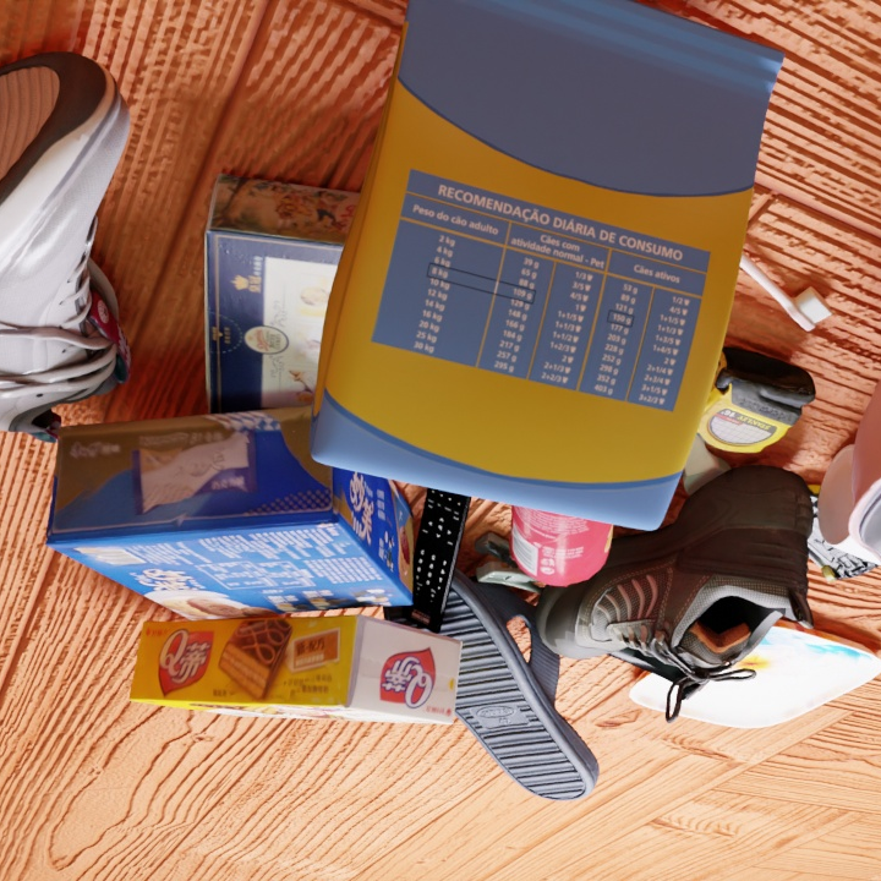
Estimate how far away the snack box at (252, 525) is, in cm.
67.0
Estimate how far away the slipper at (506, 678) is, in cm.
87.8
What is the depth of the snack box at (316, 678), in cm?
81.4
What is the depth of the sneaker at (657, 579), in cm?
75.8
